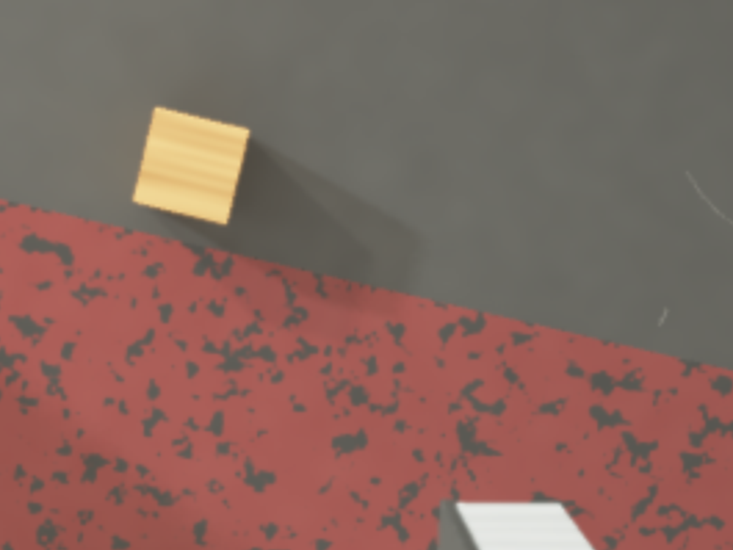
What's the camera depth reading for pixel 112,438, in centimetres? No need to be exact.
approximately 27 cm

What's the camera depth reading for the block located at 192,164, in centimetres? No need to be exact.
approximately 24 cm

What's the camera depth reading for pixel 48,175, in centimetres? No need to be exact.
approximately 26 cm

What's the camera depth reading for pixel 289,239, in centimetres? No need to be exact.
approximately 27 cm

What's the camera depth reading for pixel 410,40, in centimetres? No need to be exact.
approximately 27 cm

